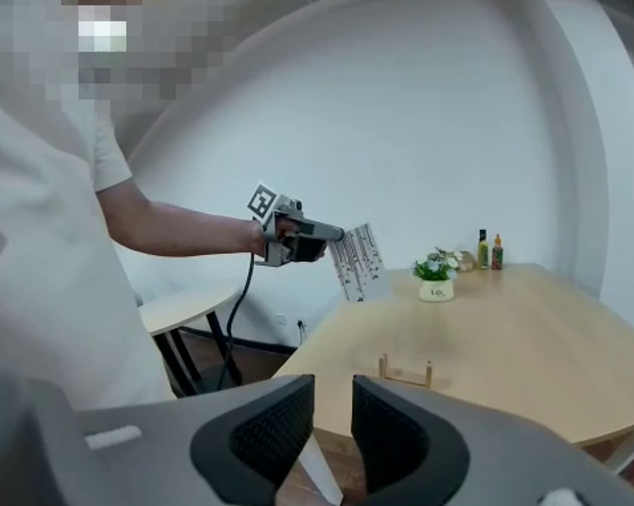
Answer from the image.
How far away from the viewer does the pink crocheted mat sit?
Not visible.

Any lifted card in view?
Yes.

